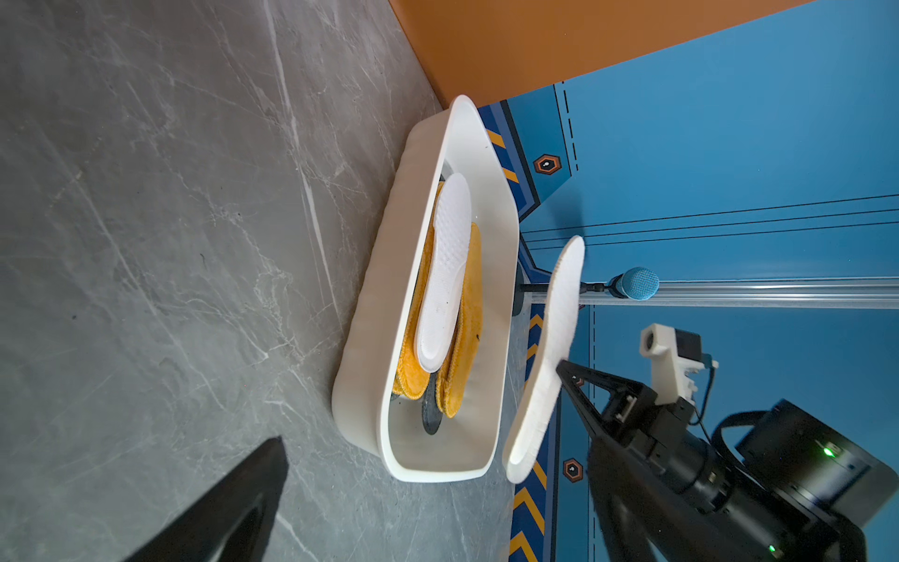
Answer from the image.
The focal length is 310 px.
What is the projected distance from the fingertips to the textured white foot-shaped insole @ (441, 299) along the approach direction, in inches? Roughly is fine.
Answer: approximately 8 inches
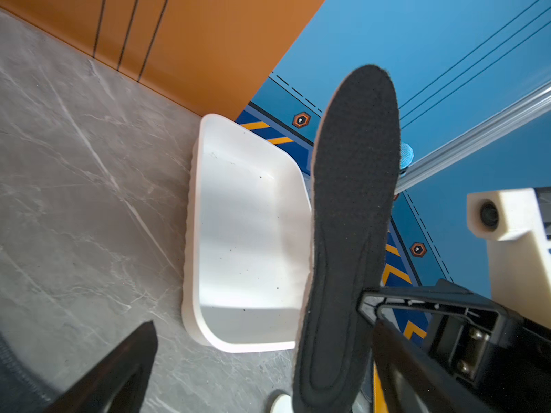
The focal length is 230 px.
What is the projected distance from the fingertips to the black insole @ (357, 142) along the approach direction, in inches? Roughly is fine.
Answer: approximately 4 inches
